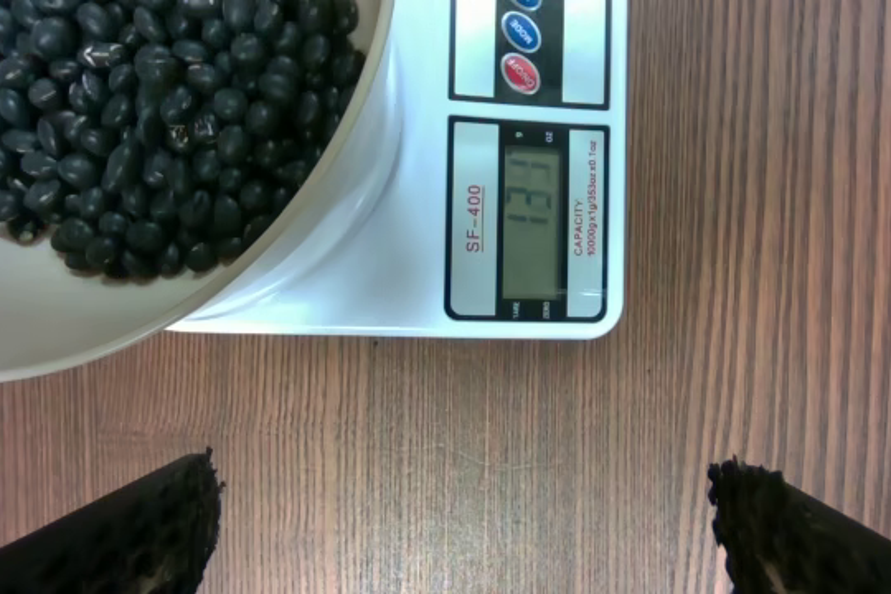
**Question:** the white bowl at pixel (40,319) or the white scale at pixel (480,254) closer to fingers
**Answer:** The white scale

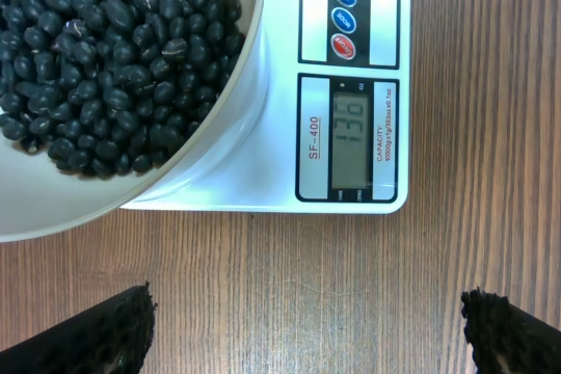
**Question:** the white scale at pixel (320,160) or the white bowl at pixel (41,201) closer to fingers
**Answer:** The white scale

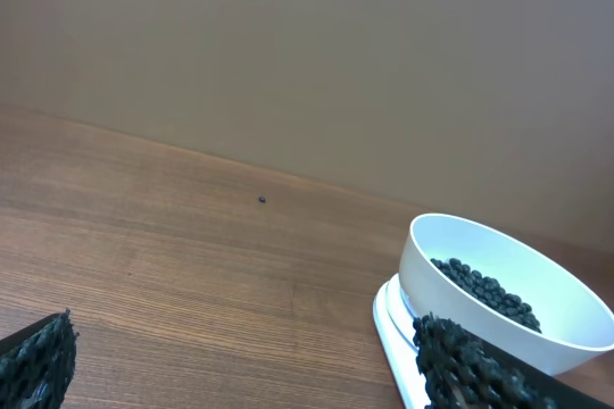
**Question:** the scale at pixel (393,316) or the white bowl at pixel (578,335) closer to fingers
**Answer:** The scale

